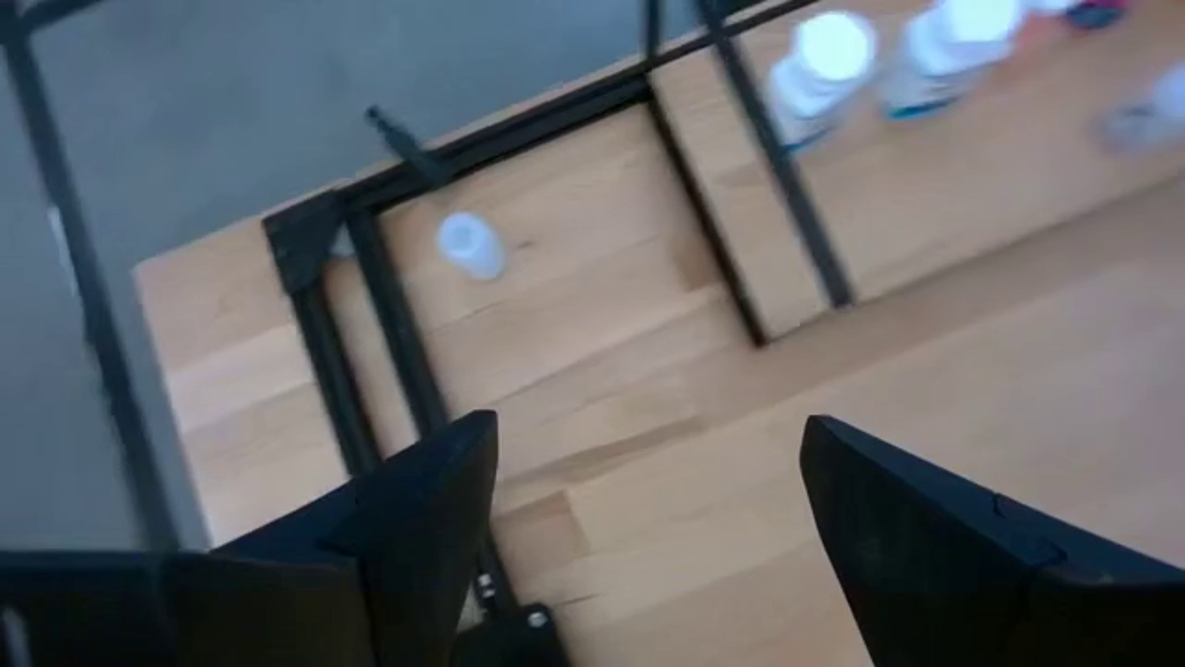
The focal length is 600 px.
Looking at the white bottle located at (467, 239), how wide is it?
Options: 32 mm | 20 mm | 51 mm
32 mm

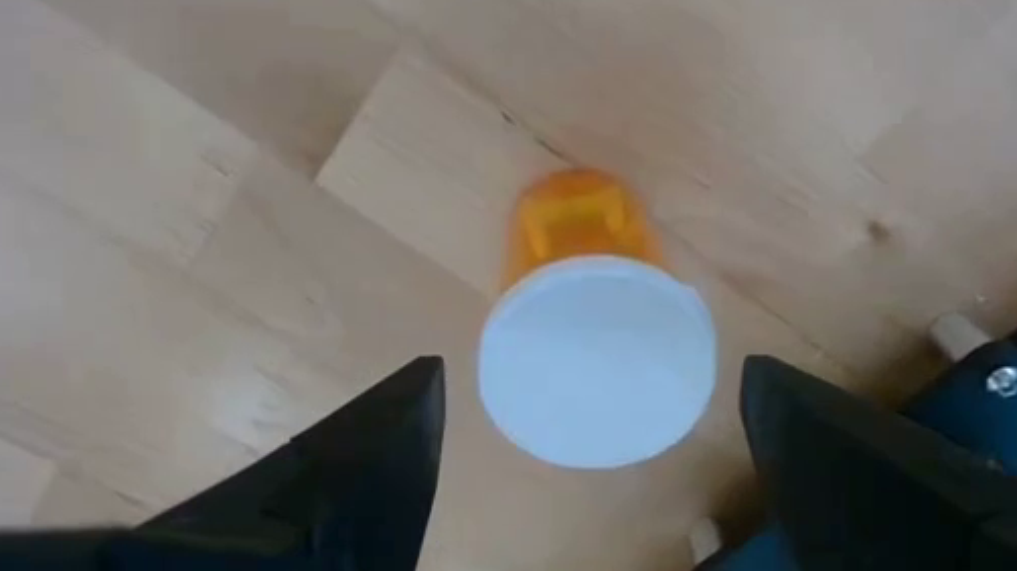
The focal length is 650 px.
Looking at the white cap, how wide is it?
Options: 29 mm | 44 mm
44 mm

